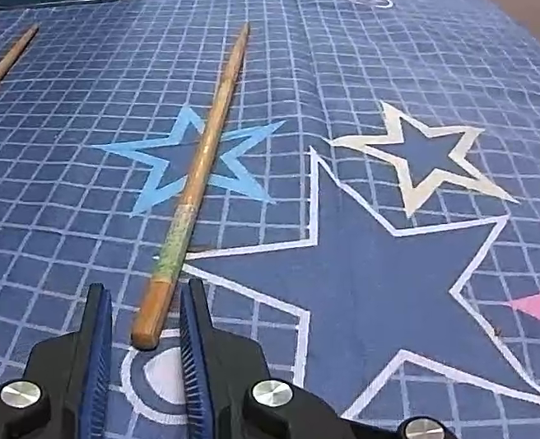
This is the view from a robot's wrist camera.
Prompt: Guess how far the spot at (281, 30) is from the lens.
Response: Roughly 29.7 centimeters.

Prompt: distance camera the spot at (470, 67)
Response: It's roughly 26.2 centimeters from the lens.

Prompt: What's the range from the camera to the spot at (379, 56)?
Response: Close to 26.9 centimeters.

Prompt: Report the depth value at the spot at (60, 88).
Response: It's about 24.1 centimeters away.

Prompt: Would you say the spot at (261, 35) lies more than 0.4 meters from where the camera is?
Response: Nope

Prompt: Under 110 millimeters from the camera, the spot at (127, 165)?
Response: Nope

